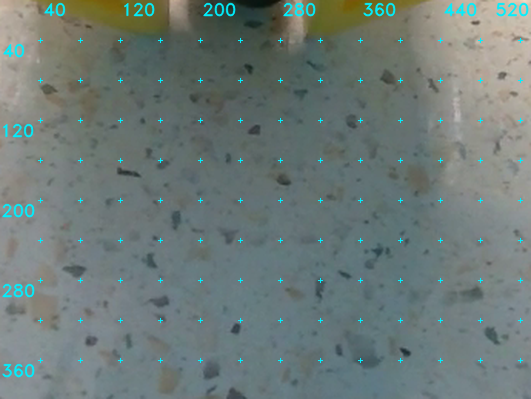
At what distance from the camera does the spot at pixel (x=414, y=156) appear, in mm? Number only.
87
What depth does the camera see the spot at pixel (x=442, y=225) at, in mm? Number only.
83
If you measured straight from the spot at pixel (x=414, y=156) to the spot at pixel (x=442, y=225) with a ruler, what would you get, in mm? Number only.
11
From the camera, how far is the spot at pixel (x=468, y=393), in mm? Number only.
75
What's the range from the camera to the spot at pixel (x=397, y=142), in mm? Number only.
87
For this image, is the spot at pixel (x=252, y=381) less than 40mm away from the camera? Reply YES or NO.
NO.
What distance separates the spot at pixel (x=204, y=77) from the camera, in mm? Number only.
89
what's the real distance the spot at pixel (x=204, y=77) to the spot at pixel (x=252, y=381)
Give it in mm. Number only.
44
